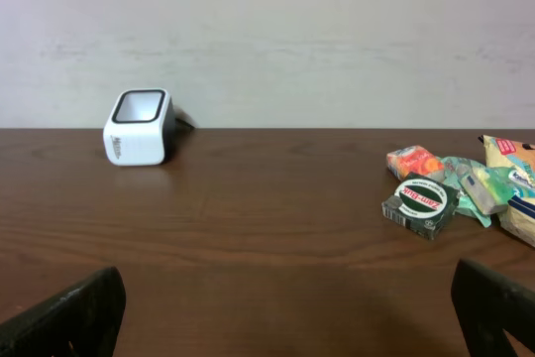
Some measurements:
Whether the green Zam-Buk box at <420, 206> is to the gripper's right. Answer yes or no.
Yes

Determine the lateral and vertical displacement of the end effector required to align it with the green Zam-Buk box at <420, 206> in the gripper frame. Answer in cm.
right 15 / down 11

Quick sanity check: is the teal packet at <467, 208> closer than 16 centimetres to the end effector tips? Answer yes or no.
No

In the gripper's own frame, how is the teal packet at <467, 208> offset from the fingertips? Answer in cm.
right 22 / down 12 / forward 26

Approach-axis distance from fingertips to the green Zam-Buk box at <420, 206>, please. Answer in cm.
24

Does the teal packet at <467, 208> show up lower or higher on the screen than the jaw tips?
Higher

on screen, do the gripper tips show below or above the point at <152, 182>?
Below

